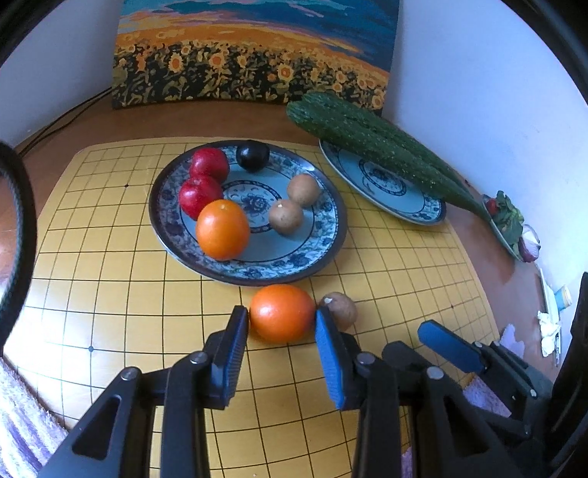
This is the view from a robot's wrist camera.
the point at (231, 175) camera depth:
7.5 inches
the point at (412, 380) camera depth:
2.6 inches
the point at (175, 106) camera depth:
10.5 inches
